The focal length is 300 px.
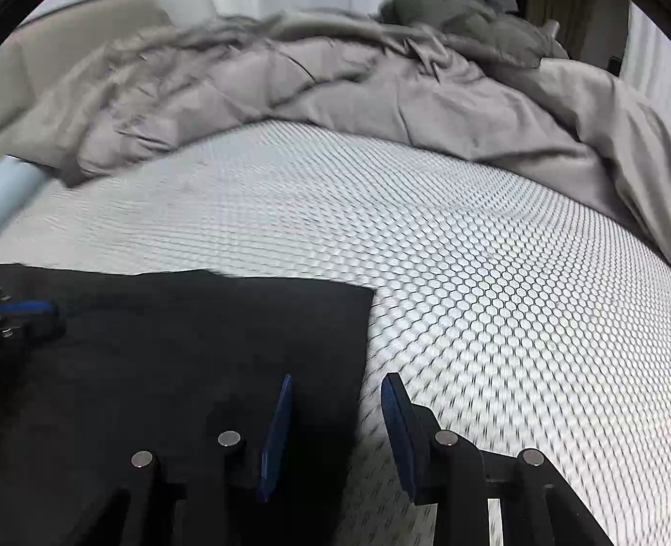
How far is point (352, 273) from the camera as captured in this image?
0.201m

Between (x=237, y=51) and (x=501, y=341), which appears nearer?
(x=501, y=341)

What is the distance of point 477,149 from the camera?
12.89 inches

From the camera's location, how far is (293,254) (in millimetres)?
216

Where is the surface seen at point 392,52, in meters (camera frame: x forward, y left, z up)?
(0.385, -0.092, 0.360)

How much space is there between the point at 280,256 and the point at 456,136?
28.1 cm

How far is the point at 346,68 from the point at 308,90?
0.073 meters

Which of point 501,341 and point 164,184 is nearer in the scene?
point 501,341

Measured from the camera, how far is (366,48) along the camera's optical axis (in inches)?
15.64

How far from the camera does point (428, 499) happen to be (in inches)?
2.27

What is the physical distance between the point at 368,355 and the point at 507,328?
93 mm

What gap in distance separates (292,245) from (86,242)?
0.256m

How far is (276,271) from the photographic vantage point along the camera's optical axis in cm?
20.4

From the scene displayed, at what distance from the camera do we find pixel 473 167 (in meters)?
0.328

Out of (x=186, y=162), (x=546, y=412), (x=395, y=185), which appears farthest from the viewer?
(x=186, y=162)

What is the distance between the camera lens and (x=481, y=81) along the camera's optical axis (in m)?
0.329

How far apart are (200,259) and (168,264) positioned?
0.096ft

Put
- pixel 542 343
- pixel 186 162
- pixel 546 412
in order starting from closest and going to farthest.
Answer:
pixel 546 412, pixel 542 343, pixel 186 162

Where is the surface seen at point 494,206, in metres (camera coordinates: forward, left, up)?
(0.266, -0.158, 0.070)

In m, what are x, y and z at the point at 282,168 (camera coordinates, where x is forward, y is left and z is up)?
(0.321, 0.058, 0.118)

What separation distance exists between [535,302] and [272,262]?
0.192 meters

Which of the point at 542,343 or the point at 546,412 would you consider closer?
the point at 546,412

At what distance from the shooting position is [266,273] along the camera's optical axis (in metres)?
0.202
